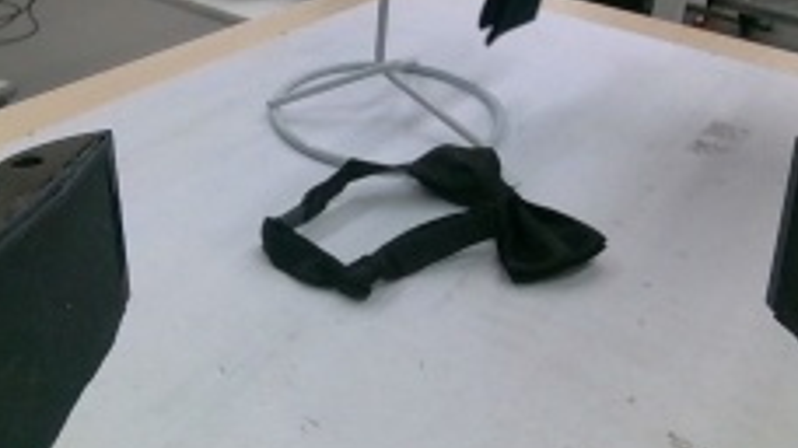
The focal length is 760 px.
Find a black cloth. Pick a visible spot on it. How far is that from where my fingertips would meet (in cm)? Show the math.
Where the fingertips would meet: at (435, 183), depth: about 11.4 cm
Black cloth: at (547, 243), depth: about 32.7 cm
Forward = object depth - fingertip depth = 32.7 - 11.4 = 21.3 cm
Right of the fingertips: about 6.6 cm
Down from the fingertips: about 4.0 cm
Total distance = sqrt(forward^2 + right^2 + down^2) = sqrt(21.3^2 + 6.6^2 + 4.0^2) = 22.7 cm
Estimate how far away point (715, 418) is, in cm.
26.1
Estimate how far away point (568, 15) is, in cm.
67.7
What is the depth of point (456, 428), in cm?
25.1
